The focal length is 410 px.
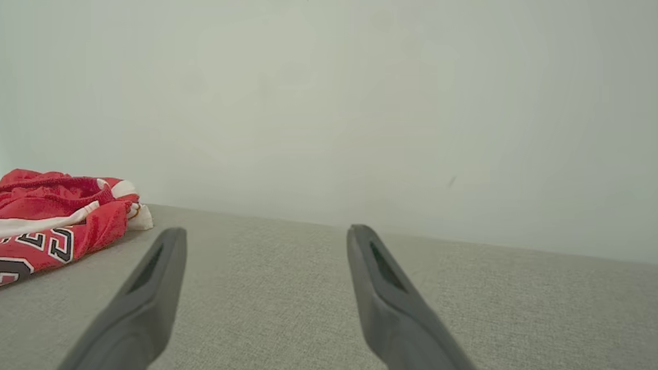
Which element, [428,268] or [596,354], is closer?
[596,354]

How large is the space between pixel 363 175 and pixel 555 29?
28.1cm

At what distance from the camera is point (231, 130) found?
65.6 centimetres

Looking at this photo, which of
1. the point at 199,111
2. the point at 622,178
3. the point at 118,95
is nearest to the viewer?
the point at 622,178

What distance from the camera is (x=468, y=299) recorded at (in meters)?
0.31

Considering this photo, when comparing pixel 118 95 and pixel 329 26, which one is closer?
pixel 329 26

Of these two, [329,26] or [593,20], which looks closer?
[593,20]

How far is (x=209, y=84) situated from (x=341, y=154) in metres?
0.25

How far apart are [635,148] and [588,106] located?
68 mm

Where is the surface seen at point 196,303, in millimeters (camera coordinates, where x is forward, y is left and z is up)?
(312, 106, -96)

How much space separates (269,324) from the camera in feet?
0.94

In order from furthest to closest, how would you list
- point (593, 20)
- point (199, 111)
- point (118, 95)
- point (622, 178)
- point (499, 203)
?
point (118, 95) → point (199, 111) → point (499, 203) → point (622, 178) → point (593, 20)

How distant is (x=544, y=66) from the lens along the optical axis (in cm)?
47.7

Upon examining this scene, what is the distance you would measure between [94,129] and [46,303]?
1.840 ft

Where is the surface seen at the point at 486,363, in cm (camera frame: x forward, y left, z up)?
(25.1, -9.3, -10.7)

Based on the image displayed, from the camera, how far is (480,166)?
539 millimetres

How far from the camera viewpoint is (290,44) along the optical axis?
1.870 ft

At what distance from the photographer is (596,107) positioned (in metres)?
0.47

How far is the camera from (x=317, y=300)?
1.031 feet

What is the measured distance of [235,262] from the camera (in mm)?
374

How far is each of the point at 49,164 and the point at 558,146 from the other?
3.290 ft

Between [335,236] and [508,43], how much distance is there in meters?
0.29

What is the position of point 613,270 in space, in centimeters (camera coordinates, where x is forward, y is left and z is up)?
(35.2, -23.0, -7.0)
